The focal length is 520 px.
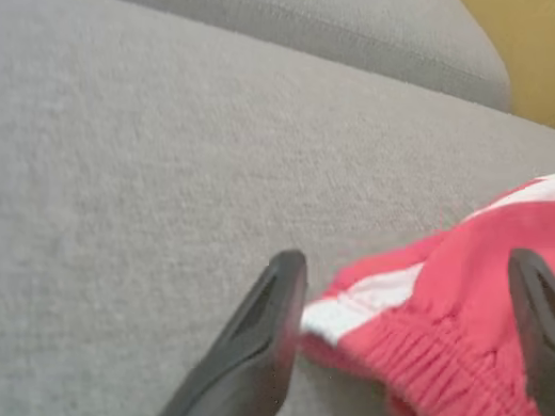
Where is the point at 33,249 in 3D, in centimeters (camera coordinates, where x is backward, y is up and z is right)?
(-15.3, -1.1, -6.2)

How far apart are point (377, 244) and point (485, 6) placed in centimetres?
60.2

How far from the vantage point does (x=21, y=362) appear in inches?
5.14

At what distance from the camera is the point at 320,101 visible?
28.9cm

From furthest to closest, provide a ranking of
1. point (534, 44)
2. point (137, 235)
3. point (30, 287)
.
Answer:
1. point (534, 44)
2. point (137, 235)
3. point (30, 287)

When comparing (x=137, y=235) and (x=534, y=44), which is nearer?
(x=137, y=235)

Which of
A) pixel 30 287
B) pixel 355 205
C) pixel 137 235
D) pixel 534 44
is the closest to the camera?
pixel 30 287

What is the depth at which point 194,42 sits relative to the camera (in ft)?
0.92

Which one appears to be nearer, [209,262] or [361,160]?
[209,262]

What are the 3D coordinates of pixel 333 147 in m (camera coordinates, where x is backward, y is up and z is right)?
(-0.256, 0.029, 0.028)

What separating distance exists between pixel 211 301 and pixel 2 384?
54 mm

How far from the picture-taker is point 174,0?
42.6 cm

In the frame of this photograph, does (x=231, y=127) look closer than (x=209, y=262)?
No

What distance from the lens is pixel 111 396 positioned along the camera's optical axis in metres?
0.13

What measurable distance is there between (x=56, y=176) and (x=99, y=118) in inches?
1.44

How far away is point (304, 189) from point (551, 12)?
0.55 metres

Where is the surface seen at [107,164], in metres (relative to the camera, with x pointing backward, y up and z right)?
(-0.187, 0.014, -0.053)

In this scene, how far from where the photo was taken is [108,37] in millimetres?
249

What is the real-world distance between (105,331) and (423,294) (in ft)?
0.28

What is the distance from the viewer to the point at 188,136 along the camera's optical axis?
0.22 metres

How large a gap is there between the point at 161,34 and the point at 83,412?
19.4 centimetres

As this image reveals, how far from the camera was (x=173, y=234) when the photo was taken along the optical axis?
0.17m

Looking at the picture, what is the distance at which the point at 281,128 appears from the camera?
24.9 centimetres
